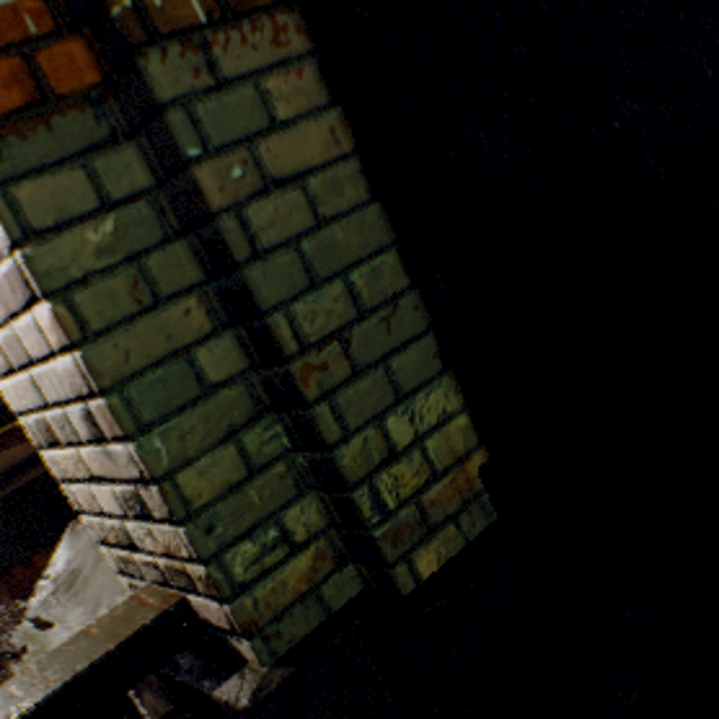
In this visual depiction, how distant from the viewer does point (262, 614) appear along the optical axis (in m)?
1.65

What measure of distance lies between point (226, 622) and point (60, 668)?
1.23ft

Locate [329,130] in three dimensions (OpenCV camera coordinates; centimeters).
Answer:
(-5, -42, 170)

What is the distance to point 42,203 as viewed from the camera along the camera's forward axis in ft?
5.01

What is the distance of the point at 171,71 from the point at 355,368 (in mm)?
600

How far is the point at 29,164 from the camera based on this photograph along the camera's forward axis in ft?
5.00

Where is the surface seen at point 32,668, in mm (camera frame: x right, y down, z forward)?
(-729, 692, 1778)

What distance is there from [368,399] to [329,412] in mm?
97

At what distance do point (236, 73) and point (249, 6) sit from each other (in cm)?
13

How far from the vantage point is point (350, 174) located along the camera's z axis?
172cm

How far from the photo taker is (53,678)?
5.47 ft

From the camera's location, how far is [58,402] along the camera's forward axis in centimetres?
176

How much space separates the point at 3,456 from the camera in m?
10.1

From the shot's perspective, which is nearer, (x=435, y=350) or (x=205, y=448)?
(x=205, y=448)

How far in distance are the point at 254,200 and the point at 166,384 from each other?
37 cm

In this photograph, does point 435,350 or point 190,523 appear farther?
point 435,350

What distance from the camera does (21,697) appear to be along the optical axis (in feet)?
5.40

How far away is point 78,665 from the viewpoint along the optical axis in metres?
1.67

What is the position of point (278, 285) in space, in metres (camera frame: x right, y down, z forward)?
(-0.15, -0.12, 1.59)

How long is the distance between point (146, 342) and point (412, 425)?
0.55m
